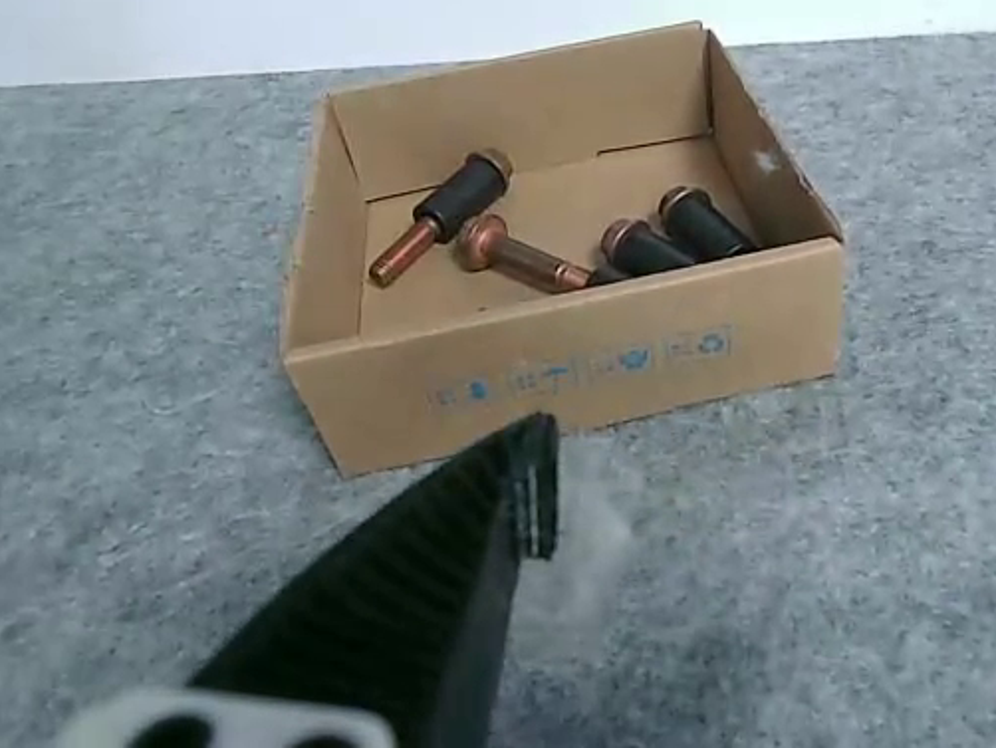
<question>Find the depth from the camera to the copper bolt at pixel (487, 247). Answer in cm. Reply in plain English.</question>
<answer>The camera sees the copper bolt at pixel (487, 247) at a depth of 31.9 centimetres.</answer>
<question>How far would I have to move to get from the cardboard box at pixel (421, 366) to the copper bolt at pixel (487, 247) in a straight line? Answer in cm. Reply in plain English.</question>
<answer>The vector from the cardboard box at pixel (421, 366) to the copper bolt at pixel (487, 247) has a length of 8.9 centimetres.</answer>
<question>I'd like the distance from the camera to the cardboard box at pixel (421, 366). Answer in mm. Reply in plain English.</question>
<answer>From the lens, the cardboard box at pixel (421, 366) is about 237 millimetres away.</answer>
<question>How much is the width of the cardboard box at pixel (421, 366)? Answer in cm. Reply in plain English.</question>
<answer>From the image, the width of the cardboard box at pixel (421, 366) is estimated at 15.3 centimetres.</answer>
